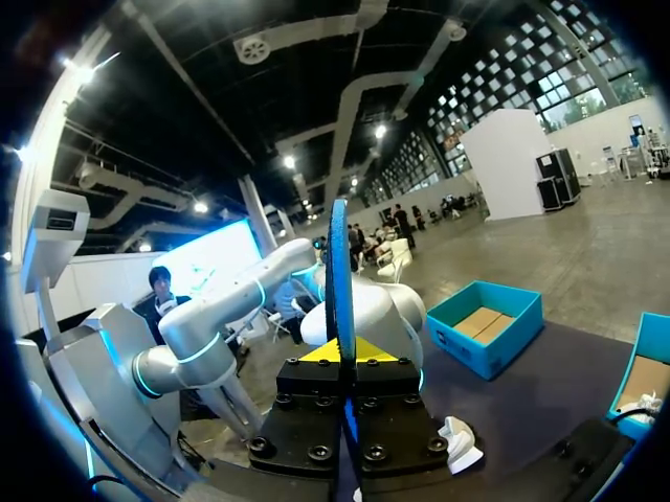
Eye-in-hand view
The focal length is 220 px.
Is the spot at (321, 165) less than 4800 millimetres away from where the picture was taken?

no

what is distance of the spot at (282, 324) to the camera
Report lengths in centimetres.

about 365.9 centimetres

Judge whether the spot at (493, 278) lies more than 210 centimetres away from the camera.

yes

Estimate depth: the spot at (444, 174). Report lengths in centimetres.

about 654.9 centimetres

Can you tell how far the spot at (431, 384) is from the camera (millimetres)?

about 599 millimetres

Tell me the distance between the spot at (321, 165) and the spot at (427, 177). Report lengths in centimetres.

about 355.6 centimetres

